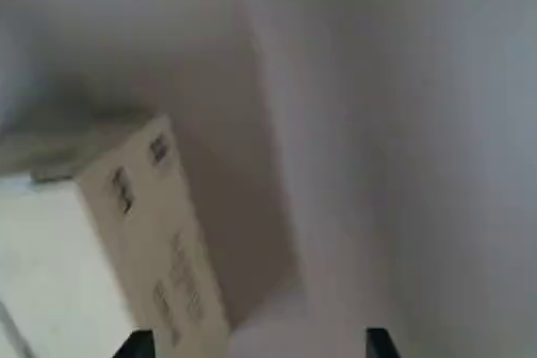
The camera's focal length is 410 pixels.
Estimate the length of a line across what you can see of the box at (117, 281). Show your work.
True size ≈ 22.6 cm
Edge pixels: (10, 313), (206, 255)
Size in the image = √((206 - 10)² + (313 - 255)²) = 204 px
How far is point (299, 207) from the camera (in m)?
0.52
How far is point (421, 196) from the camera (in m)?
0.50
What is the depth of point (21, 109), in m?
0.49
